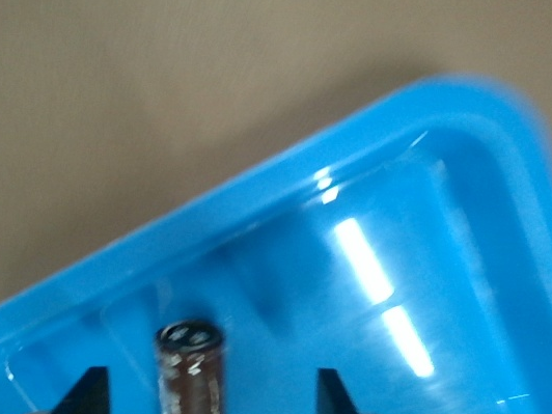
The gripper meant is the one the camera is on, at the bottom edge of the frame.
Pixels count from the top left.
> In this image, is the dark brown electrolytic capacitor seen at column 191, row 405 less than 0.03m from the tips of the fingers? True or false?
true
